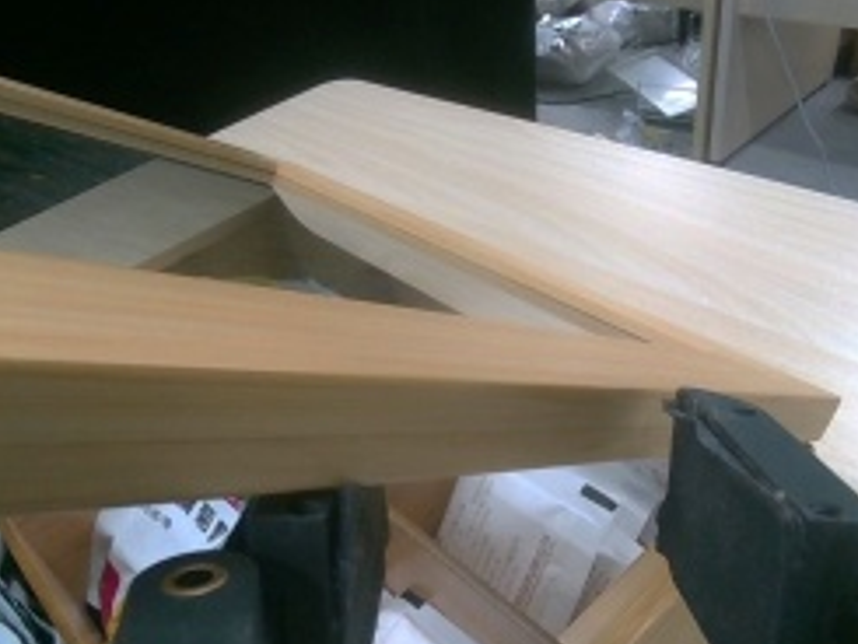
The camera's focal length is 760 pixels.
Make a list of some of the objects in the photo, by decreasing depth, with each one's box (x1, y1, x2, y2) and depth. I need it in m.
1. clear plastic bag: [588, 0, 679, 46], 2.083 m
2. clear plastic bag: [536, 18, 623, 84], 2.013 m

